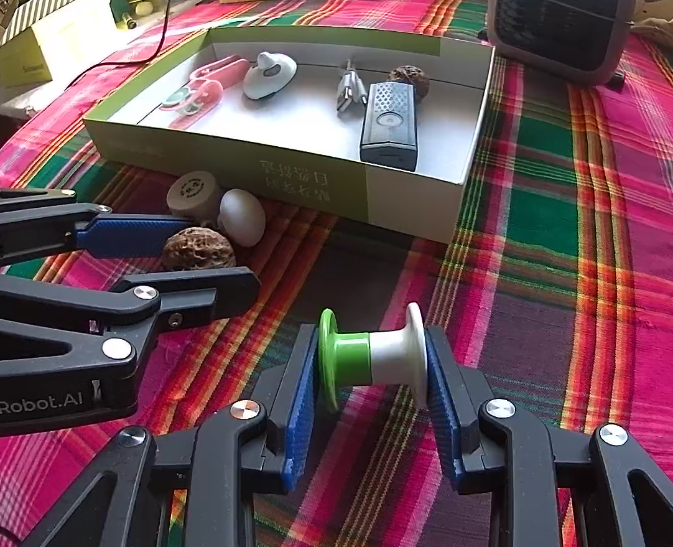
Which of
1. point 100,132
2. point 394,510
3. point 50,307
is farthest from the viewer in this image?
point 100,132

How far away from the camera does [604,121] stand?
0.203 meters

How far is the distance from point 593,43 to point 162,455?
0.325 m

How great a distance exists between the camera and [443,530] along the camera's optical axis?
0.098 metres

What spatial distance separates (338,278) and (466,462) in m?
0.100

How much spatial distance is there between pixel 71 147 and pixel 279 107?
0.191m

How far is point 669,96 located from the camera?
230 millimetres

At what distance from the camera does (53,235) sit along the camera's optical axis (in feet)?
0.406

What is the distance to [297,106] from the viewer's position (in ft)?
0.758

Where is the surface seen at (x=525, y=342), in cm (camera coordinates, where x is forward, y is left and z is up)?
(13.1, -7.1, -2.7)

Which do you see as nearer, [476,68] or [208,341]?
[208,341]

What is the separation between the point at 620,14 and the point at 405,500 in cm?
31.1

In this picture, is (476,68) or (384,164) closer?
(384,164)

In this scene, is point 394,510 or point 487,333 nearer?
point 394,510

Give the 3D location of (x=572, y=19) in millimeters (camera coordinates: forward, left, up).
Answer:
(191, -168, 181)

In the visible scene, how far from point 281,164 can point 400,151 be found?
0.176 ft

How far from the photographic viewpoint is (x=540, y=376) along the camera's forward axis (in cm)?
12.2

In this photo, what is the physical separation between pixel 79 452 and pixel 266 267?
0.389 ft

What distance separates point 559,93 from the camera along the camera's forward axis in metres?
0.224

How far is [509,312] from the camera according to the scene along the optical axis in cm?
13.9

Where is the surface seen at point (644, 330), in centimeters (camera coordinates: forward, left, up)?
(12.3, -13.0, -2.8)

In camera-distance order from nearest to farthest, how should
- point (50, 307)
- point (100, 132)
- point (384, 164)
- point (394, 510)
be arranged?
point (50, 307) < point (394, 510) < point (384, 164) < point (100, 132)

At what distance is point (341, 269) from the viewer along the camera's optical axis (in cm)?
15.9
